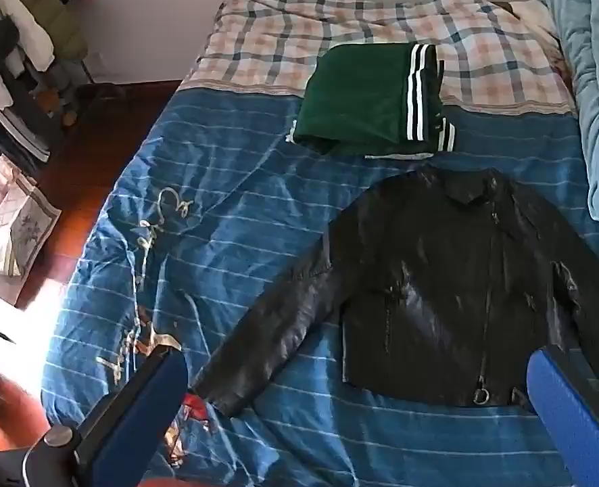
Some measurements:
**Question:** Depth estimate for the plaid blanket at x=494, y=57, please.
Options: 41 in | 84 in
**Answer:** 41 in

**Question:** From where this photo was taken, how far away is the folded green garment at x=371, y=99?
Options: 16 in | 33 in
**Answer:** 33 in

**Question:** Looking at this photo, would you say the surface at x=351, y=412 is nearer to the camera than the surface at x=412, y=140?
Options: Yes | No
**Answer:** Yes

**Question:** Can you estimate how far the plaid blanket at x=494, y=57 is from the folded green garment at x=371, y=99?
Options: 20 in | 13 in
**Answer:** 20 in

